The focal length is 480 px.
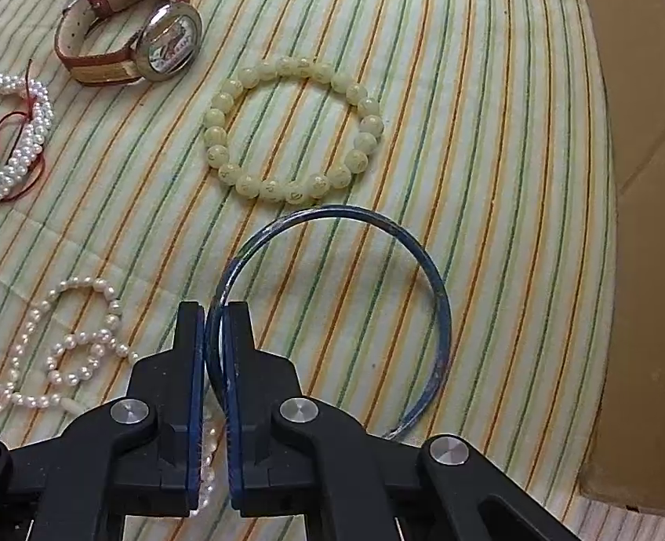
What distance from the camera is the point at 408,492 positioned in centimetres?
7.4

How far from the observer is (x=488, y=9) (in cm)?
17.8

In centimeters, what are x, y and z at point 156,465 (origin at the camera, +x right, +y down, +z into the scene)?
(-2.6, 3.3, 7.1)

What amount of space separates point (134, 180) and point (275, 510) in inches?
4.65

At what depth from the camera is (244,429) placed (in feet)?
0.256

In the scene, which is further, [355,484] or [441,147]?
[441,147]

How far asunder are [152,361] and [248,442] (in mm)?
29

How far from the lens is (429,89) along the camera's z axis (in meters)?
0.165

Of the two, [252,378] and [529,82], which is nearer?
[252,378]

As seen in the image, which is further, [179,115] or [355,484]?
[179,115]

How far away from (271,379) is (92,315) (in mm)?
75

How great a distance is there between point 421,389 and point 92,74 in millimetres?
157

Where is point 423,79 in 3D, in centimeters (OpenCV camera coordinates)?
(3.6, -6.7, 16.6)

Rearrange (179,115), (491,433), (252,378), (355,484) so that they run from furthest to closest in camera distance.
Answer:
(179,115)
(491,433)
(252,378)
(355,484)

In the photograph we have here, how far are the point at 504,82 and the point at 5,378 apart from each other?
0.673 ft

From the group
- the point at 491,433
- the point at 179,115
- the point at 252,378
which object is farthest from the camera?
the point at 179,115

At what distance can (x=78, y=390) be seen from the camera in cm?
12.9

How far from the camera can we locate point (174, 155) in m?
0.153

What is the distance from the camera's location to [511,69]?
6.66 inches

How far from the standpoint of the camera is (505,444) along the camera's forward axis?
0.133m

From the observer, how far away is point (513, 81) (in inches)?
6.59

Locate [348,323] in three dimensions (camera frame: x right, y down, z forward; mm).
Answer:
(5, 16, 141)

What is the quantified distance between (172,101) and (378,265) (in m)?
0.093
